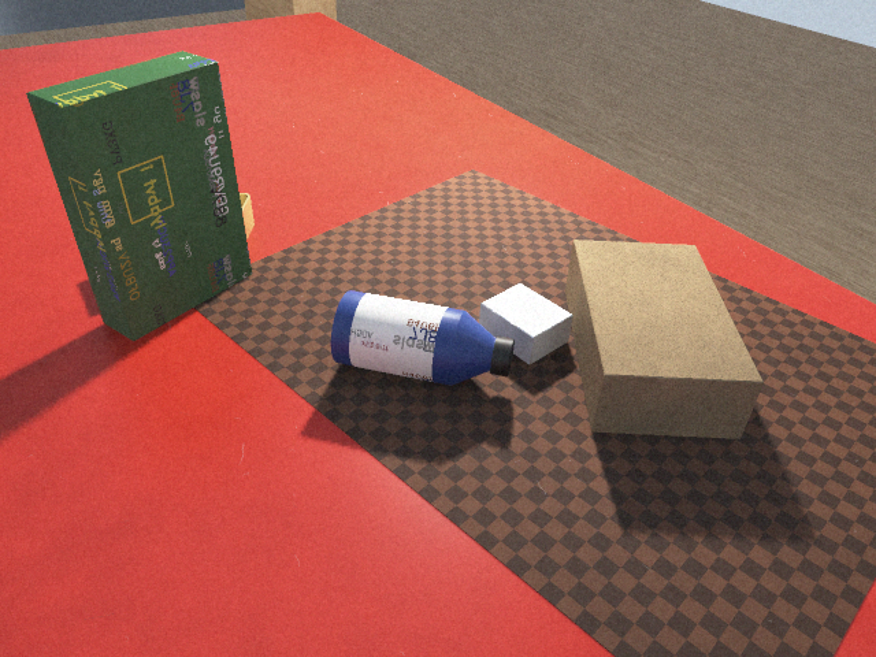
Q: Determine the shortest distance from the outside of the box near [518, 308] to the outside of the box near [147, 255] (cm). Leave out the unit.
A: 22.9
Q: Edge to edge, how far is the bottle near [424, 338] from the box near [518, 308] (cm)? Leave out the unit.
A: 2.0
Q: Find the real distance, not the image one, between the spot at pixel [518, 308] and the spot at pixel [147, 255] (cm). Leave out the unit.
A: 30.7
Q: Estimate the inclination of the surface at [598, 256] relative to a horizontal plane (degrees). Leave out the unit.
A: 0
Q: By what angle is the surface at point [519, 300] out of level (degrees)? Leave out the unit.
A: 0
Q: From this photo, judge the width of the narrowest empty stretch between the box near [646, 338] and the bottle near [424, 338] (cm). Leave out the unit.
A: 5.7
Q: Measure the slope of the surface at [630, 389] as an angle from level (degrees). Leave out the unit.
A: 90
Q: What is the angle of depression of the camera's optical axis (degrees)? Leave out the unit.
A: 38
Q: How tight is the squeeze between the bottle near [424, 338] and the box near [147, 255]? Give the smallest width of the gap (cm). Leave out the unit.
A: 14.2
